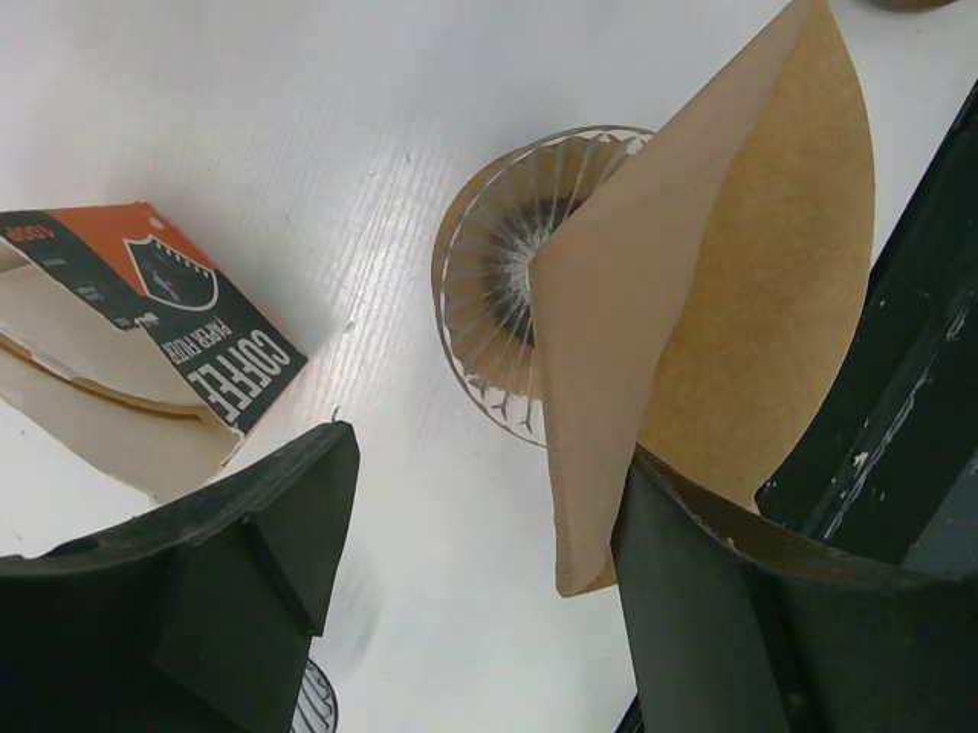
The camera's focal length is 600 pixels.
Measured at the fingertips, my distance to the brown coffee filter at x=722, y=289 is 6.8 cm.
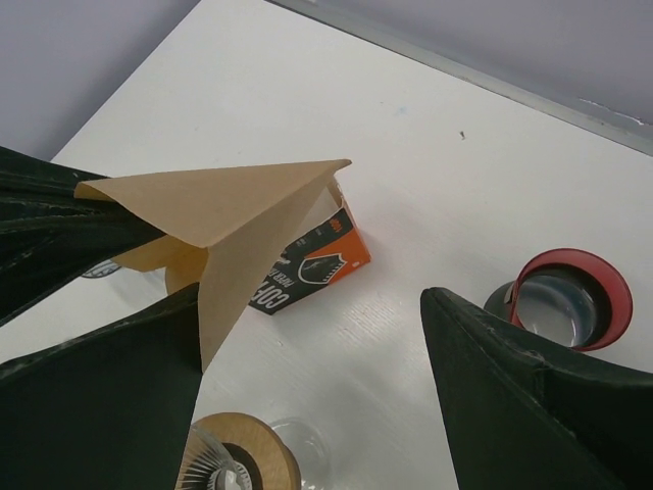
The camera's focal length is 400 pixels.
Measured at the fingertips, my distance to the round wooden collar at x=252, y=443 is 18.0 cm.
